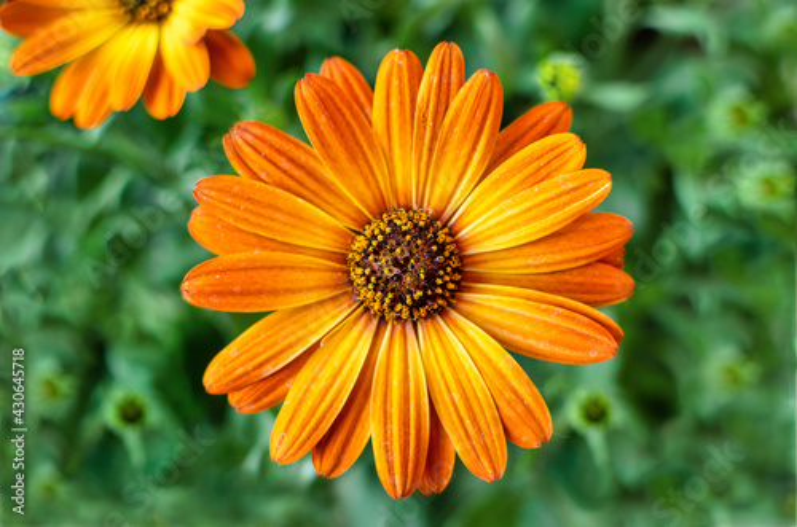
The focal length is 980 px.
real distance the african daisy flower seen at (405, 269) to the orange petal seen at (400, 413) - 21 millimeters
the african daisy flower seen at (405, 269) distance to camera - 138 millimeters
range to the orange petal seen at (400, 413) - 129 millimeters
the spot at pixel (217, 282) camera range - 125 millimeters
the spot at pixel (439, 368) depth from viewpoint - 134 millimeters
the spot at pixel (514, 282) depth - 134 millimeters
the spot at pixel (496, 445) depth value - 127 millimeters
